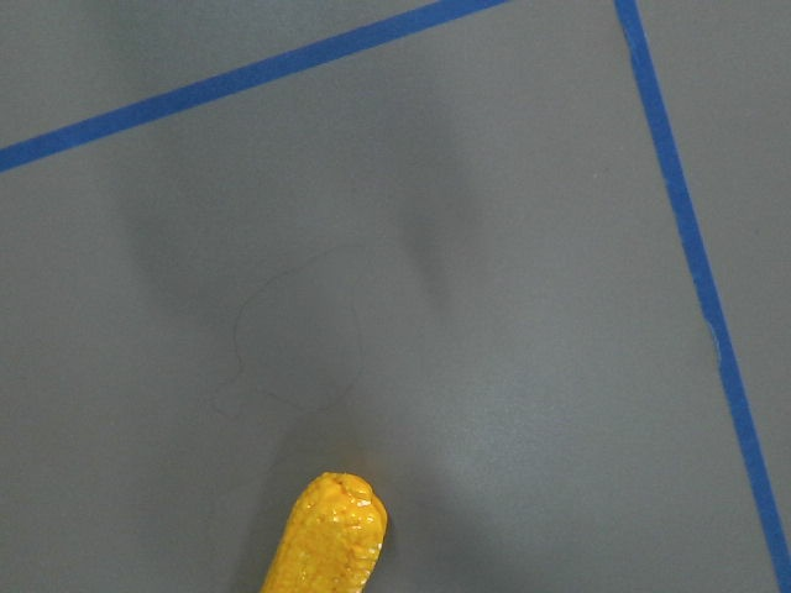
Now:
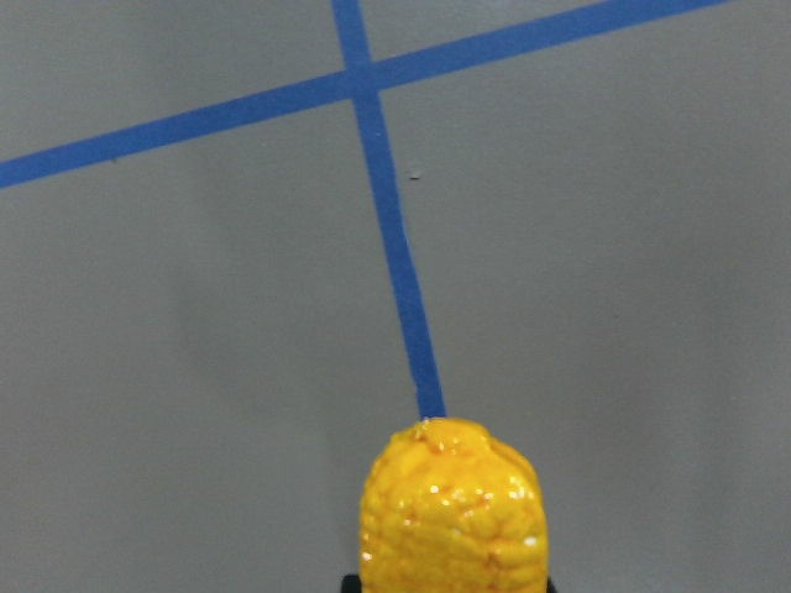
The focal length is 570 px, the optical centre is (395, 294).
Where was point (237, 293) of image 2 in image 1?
out of view
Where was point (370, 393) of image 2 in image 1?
out of view
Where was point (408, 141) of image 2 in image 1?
out of view
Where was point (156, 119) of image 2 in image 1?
out of view
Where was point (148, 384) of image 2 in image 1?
out of view
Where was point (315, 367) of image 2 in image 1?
out of view
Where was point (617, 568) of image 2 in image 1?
[67, 551]
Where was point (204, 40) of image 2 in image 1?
out of view
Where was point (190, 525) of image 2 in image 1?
out of view
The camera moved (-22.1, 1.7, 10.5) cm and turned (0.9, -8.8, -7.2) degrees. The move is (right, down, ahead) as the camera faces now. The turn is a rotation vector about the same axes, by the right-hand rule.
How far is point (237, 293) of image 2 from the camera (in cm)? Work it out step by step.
Match in image 1: out of view, so can't triangulate
Depth by eye ≈ 22.3 cm
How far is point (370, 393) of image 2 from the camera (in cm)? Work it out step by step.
Match in image 1: out of view, so can't triangulate
Depth by eye ≈ 21.8 cm
